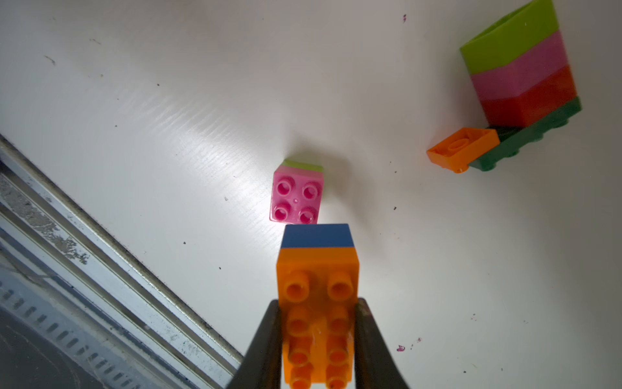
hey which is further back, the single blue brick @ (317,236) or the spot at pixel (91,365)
the spot at pixel (91,365)
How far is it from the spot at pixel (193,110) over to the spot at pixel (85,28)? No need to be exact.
79 millimeters
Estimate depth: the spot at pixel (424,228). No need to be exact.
196 millimeters
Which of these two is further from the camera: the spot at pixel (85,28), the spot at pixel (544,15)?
the spot at pixel (85,28)
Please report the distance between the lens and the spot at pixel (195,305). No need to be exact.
211 millimeters
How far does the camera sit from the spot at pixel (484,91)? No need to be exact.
151 millimeters
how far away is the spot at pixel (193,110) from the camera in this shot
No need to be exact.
161 millimeters
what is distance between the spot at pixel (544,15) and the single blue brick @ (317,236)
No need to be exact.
166 millimeters
